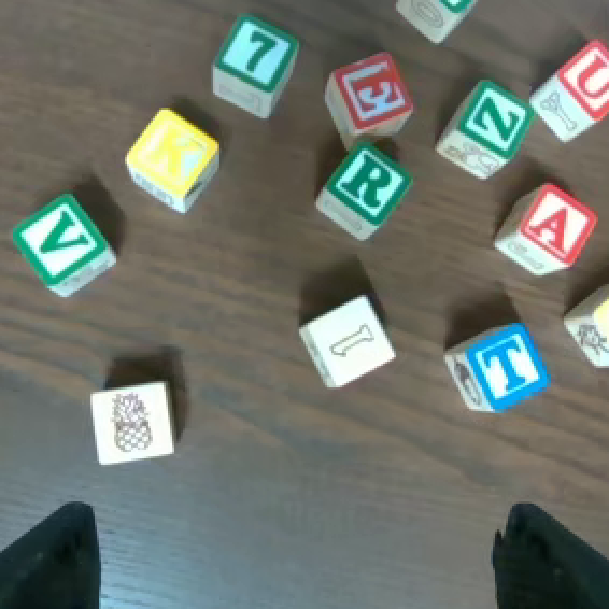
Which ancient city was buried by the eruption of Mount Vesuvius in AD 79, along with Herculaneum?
Pompeii

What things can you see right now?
Toy alphabet blocks, a wood-grain surface and two dark gripper fingers

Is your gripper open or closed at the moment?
Open

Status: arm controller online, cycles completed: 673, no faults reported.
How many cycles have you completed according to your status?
673 cycles

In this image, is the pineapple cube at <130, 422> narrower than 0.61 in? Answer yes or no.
no

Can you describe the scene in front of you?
I'm looking down at a dark wood-grain surface with wooden toy blocks scattered across it. Many of the blocks have coloured faces with letters or a number, and others show small line drawings. Two dark gripper fingers are visible at the bottom corners of my view.

